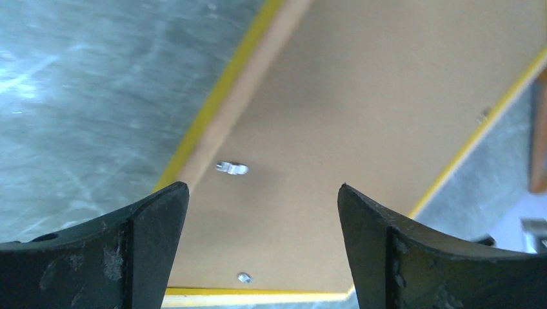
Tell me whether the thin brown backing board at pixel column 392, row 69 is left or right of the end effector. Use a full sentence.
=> Relative to the gripper, the thin brown backing board is on the right.
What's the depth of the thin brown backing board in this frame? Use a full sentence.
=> Seen from the camera, the thin brown backing board lies at a depth of 9.5 in.
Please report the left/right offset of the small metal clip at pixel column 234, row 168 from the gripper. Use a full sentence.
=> Measured sideways from the fingers, the position of the small metal clip at pixel column 234, row 168 is 0.9 in to the left.
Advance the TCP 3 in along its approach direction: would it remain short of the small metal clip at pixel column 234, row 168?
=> no
